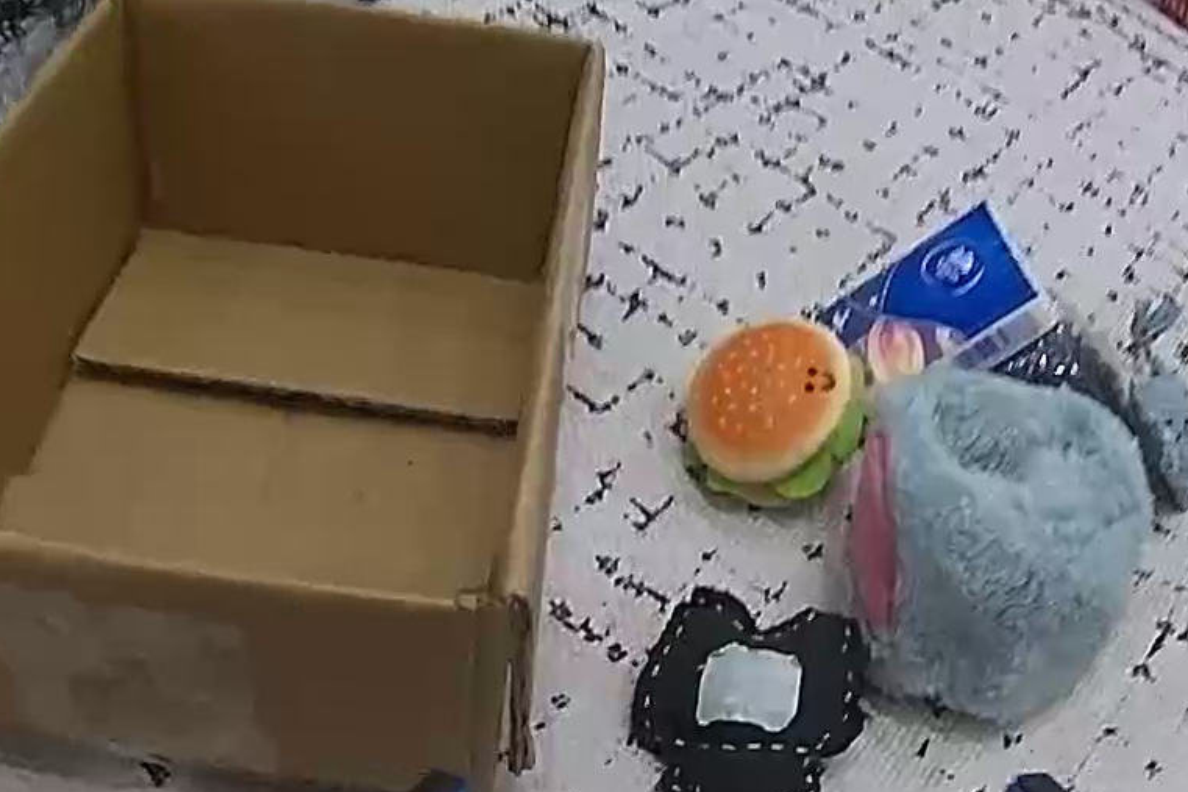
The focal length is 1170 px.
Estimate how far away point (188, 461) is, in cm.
30.0
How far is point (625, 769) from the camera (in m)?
0.280
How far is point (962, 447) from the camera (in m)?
0.292
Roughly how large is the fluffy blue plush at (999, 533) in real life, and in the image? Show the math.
Real size ≈ 8.8 cm
Opposite edges: (963, 711), (1029, 386)
Apparent size = √((1029 - 963)² + (711 - 386)²) = 332 px
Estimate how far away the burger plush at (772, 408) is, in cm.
35.2
